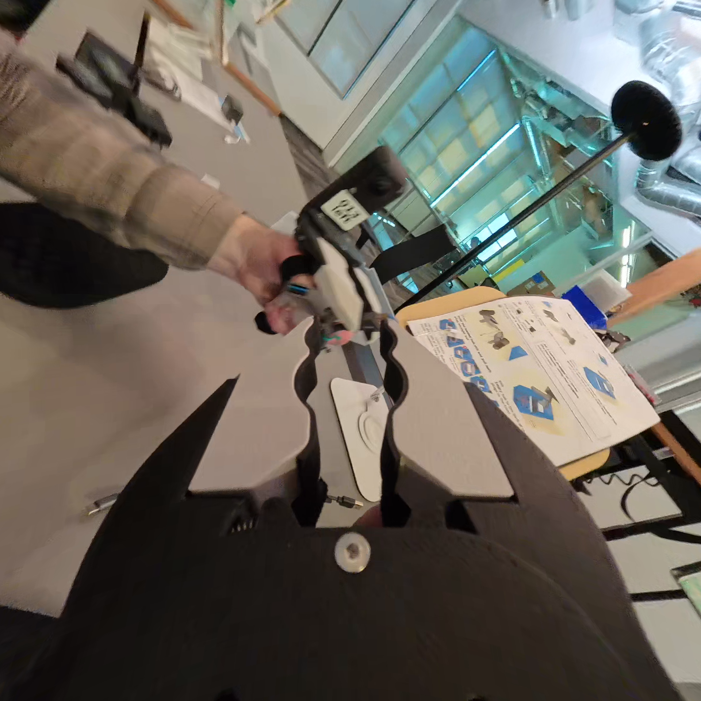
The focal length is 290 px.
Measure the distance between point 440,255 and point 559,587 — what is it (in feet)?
5.054

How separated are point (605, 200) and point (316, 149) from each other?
4.446 meters

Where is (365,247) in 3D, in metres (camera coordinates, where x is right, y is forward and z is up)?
(0.191, 3.792, 1.330)

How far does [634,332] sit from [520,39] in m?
3.631

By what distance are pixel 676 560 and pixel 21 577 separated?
4.656 metres

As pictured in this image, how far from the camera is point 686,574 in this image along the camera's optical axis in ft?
3.051

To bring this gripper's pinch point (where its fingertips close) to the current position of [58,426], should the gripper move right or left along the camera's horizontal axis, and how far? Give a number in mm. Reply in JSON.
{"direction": "left", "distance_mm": 254}

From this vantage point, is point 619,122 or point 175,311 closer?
point 175,311

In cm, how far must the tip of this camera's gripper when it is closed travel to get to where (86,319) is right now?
33.0

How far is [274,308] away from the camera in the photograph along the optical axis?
0.935 ft

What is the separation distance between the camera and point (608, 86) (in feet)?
8.177

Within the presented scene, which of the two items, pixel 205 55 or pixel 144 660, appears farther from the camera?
pixel 205 55

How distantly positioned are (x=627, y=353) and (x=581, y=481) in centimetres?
241.8

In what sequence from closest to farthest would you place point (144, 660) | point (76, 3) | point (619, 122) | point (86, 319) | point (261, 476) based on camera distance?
point (144, 660) → point (261, 476) → point (86, 319) → point (76, 3) → point (619, 122)

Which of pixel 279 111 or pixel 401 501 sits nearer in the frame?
pixel 401 501

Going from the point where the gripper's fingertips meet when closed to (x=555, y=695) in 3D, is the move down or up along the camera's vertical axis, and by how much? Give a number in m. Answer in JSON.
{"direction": "down", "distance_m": 0.058}

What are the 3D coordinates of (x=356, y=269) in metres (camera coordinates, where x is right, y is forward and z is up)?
(0.005, 0.270, 0.075)

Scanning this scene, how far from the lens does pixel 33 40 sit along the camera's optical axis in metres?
0.563

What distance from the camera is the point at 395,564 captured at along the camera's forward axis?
48 millimetres

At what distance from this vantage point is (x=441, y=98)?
4.841 meters

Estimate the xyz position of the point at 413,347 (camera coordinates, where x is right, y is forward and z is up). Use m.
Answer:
(0.024, 0.111, 0.001)

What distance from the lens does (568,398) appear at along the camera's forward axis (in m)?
0.463

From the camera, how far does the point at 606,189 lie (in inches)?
139.67

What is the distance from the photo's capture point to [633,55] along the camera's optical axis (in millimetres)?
2410

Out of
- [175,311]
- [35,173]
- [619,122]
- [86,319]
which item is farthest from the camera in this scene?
[619,122]

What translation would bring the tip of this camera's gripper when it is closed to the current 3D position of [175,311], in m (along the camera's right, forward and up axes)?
(-0.241, 0.251, 0.038)

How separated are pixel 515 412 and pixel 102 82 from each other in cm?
99.4
